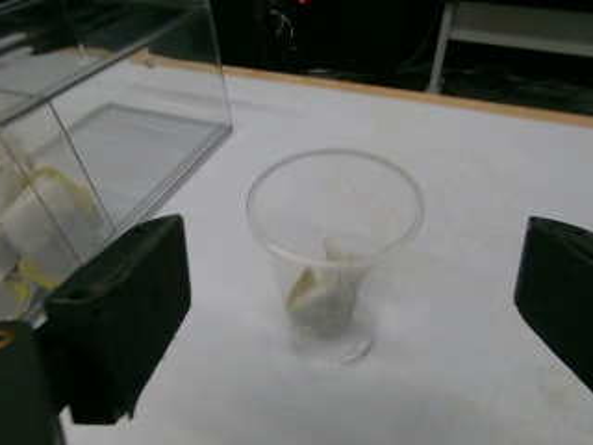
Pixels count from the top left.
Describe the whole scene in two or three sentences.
A clear plastic cup with a crumpled, pale item inside stands on a white tabletop, between two dark gripper fingers. To the left is a transparent container with clear walls, holding some white and yellow items. Behind the table's light brown edge, the background is mostly dark, with a small red light and a pale shelf or bench.

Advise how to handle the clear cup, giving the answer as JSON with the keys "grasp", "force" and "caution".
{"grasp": "close the fingers evenly on opposite sides of the cup", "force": "gentle", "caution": "keep the cup upright so its contents do not spill, and avoid squeezing the thin wall"}

Can you tell me whether the spot at [113, 139] or the surface at [319, 381] is closer to the camera? Tell me briefly.
The surface at [319, 381] is closer.

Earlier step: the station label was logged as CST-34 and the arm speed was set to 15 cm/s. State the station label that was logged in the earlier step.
The station label logged was CST-34.

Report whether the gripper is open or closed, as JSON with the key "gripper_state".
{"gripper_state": "open"}

Please estimate how far the surface at [290, 221] lies from the spot at [113, 139]. Tell me briefly.
Best guess: 13.9 centimetres.

